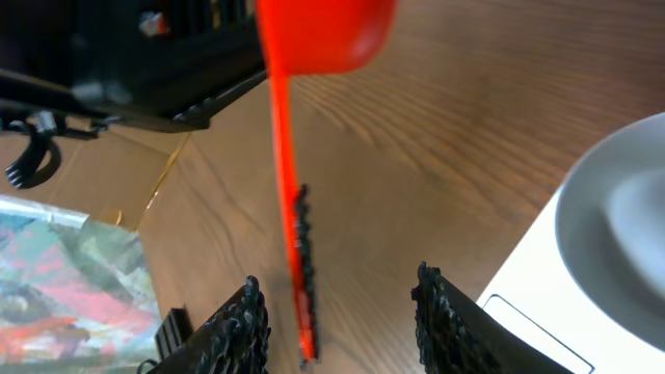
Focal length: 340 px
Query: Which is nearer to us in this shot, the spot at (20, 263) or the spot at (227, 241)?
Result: The spot at (227, 241)
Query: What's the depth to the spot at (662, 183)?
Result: 18.8 cm
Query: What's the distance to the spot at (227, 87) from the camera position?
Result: 11.8 cm
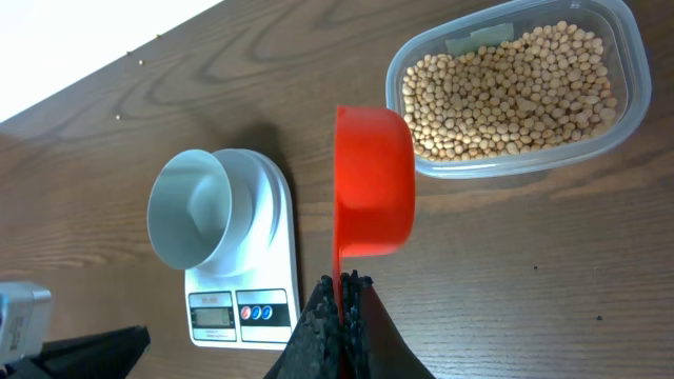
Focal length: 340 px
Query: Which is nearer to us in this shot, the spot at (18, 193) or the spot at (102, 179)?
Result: The spot at (102, 179)
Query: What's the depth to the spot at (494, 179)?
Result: 29.3 cm
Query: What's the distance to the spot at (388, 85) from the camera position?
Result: 27.0 cm
